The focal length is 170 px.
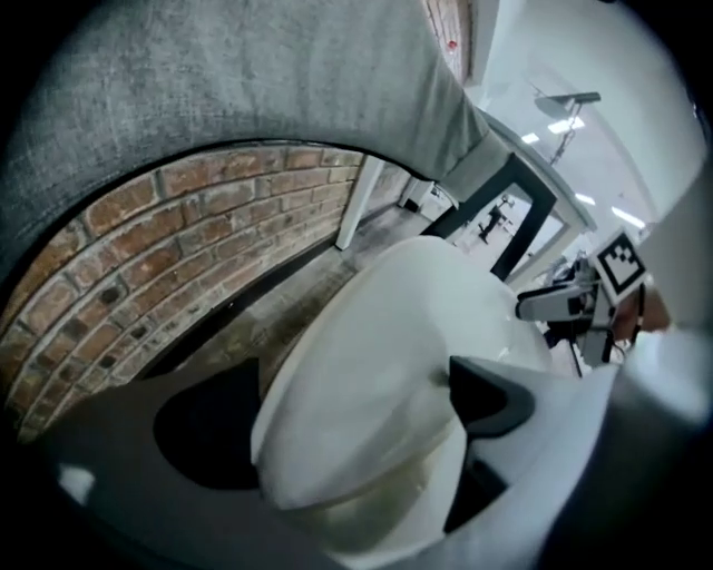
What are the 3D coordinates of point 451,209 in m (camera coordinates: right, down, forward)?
(0.149, -0.112, 0.236)

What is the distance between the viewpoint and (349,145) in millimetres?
134

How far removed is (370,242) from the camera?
1.001 m

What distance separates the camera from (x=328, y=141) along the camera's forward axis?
119 millimetres

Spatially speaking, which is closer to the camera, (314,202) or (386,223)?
(314,202)

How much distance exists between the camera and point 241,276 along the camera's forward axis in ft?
1.357

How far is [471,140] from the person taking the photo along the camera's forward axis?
15.4 centimetres

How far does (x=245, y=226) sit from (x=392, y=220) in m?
1.186

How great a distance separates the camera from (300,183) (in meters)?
0.390

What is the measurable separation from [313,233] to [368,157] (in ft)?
1.145

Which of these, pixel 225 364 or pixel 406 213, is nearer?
pixel 225 364

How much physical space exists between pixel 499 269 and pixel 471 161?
0.194 m

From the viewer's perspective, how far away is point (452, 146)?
163 mm

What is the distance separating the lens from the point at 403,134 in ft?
0.477

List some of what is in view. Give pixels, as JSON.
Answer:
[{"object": "cushion", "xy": [379, 345]}]

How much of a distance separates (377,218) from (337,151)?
2.776ft

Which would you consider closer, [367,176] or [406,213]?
[367,176]

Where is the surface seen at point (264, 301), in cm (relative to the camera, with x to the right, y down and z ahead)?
(-32.7, 7.4, 54.1)
